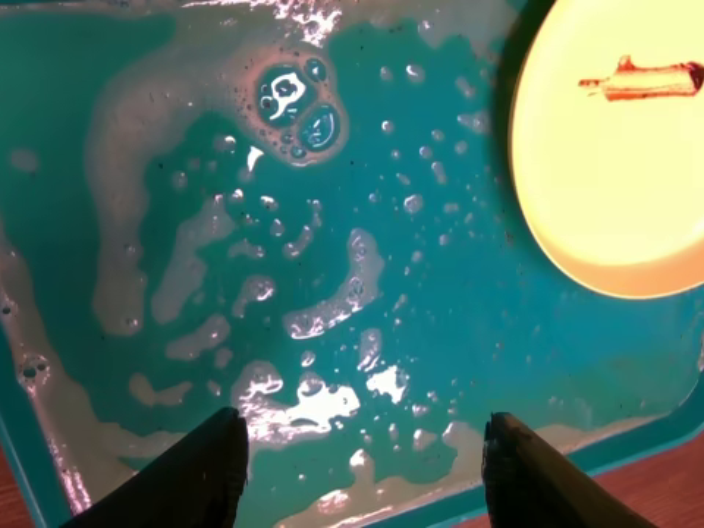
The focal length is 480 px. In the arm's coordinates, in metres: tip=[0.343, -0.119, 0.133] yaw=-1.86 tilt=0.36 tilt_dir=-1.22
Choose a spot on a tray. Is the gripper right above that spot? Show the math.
Tray: at (401, 320)
Going straight down, the gripper lands at: (278, 267)
Offset right in the image: about 0.063 m
Offset up in the image: about -0.033 m
Image right, in the arm's axes = (cos(yaw), sin(yaw)) = (cos(-1.86), sin(-1.86)) = (-0.285, -0.958)
Image up, in the arm's axes = (-sin(yaw), cos(yaw)) = (0.958, -0.285)
Move = offset right * image right + offset up * image up = 0.063 * (-0.285, -0.958) + (-0.033) * (0.958, -0.285) = (-0.050, -0.051) m
Target = tip + move = (0.343, -0.119) + (-0.050, -0.051) = (0.293, -0.170) m
Length of the move = sqrt((-0.050)^2 + (-0.051)^2) = 0.071 m
Lined up (within 0.02 m)? 0.071 >= 0.02, so no
